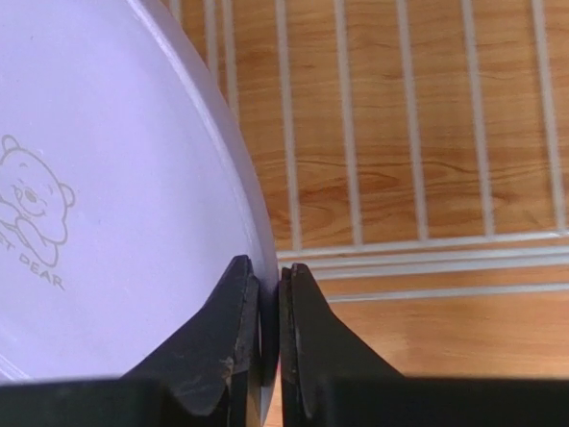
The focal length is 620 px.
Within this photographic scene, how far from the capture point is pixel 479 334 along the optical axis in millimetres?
299

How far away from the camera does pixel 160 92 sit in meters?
0.146

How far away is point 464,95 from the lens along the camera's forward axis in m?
0.302

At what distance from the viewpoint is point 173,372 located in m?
0.082

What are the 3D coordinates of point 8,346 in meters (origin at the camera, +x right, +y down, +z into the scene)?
(-0.100, 0.048, 0.223)

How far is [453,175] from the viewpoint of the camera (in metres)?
0.304

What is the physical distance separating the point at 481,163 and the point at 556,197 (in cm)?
3.7

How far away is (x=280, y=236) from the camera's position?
13.17 inches

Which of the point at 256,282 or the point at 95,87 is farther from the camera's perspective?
the point at 95,87

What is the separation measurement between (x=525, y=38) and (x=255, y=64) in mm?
139

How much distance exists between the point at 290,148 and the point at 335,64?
50mm

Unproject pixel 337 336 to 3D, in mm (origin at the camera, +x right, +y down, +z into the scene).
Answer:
(8, 19, 96)

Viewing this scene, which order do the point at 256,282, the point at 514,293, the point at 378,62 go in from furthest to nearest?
the point at 378,62 > the point at 514,293 > the point at 256,282

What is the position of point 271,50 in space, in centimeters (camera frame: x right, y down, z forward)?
(-0.7, -8.9, 33.7)

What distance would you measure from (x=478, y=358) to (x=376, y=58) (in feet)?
0.514

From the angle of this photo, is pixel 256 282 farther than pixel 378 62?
No

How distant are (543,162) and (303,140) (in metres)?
0.119

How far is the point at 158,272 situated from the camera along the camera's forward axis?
0.175 meters

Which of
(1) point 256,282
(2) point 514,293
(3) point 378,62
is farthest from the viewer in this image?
(3) point 378,62

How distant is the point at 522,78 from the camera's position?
0.293 m

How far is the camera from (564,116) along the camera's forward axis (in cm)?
28.7

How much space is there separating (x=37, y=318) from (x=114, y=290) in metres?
0.043

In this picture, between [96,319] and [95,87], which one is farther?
[96,319]
